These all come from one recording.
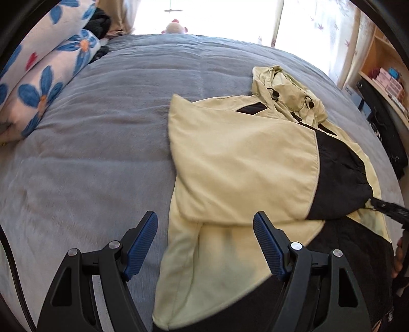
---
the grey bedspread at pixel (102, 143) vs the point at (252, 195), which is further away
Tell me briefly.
I think the grey bedspread at pixel (102, 143).

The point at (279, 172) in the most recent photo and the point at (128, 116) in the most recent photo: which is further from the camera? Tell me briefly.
The point at (128, 116) in the most recent photo is more distant.

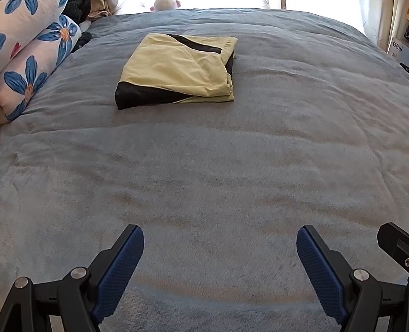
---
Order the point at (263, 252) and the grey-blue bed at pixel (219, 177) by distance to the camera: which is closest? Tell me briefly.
It looks like the point at (263, 252) is nearer.

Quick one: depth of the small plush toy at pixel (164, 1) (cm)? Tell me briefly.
About 108.5 cm from the camera.

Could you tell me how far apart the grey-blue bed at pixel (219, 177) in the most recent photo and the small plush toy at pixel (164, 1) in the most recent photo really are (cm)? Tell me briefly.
Just about 130.2 cm.

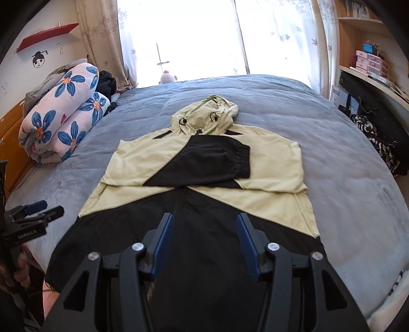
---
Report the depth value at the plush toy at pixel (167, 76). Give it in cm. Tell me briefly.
Looks like 118.5 cm.

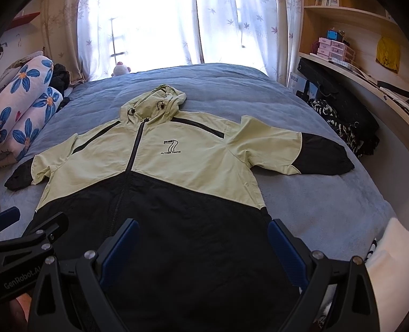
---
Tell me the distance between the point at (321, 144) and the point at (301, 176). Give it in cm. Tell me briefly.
Around 19.1 cm.

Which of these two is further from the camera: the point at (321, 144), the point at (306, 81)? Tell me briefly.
It's the point at (306, 81).

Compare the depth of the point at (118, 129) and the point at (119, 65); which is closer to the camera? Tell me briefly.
The point at (118, 129), it seems.

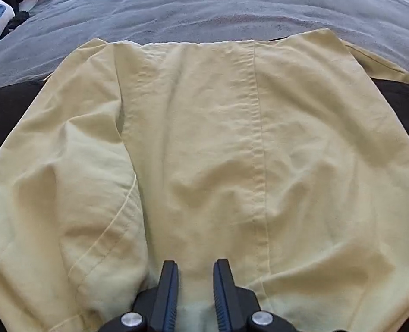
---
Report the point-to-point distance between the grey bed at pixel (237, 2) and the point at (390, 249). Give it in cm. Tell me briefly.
41.0 cm

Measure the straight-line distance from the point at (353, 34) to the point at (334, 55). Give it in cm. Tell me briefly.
17.1 cm or so.

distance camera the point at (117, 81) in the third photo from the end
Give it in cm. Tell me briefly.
113.6 cm, roughly.

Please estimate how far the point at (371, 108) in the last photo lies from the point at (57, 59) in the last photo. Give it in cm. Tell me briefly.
That's roughly 40.0 cm.

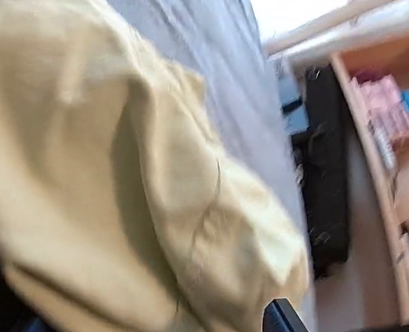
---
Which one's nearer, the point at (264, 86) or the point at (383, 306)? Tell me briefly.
Closer: the point at (264, 86)

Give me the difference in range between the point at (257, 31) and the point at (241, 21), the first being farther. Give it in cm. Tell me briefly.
Roughly 19.8 cm farther from the camera.

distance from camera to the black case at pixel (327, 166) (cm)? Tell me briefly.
Close to 121.6 cm.

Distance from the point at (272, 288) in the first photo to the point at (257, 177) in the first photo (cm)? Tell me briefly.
The distance is about 13.7 cm.

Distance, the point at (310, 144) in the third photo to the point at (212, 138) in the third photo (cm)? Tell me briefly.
My estimate is 31.5 cm.

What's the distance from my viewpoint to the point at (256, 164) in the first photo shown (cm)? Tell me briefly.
The point at (256, 164) in the first photo shown sits about 20.5 cm away.

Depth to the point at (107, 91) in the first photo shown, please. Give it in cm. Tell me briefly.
That's 30.5 cm.

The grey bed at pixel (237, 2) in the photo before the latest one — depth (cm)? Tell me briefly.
36.8 cm from the camera.

